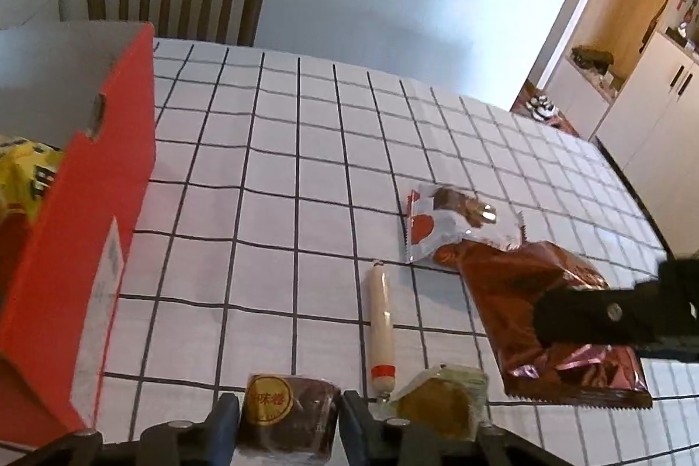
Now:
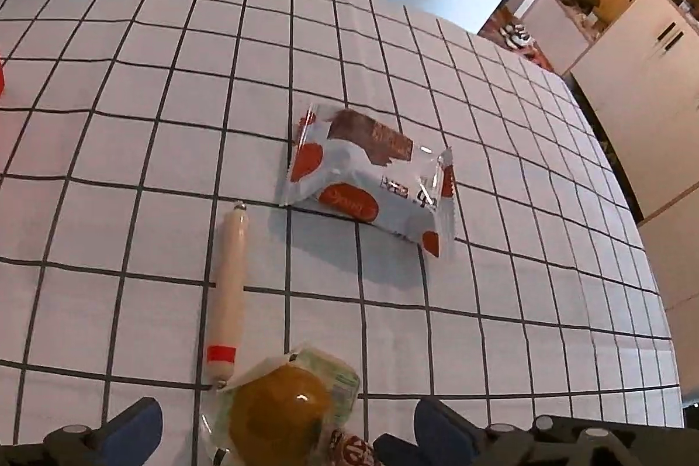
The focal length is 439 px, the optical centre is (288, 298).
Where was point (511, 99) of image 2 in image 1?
[555, 168]
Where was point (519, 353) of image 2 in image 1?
hidden
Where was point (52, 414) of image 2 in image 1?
hidden
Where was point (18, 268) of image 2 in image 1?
[201, 309]
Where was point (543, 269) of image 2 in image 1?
hidden
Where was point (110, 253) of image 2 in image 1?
[278, 299]
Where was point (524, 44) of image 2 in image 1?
[550, 115]
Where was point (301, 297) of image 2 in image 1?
[431, 332]
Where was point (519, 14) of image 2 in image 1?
[541, 86]
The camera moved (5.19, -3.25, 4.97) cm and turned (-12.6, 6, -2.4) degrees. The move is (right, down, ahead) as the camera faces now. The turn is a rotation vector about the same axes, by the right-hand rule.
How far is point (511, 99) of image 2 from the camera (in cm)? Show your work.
Match in image 1: (555, 168)
Lens distortion: too large to triangulate
Estimated depth ≈ 33.6 cm
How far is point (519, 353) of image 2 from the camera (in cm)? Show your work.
Match in image 1: hidden, so can't triangulate
Estimated depth ≈ 23.0 cm
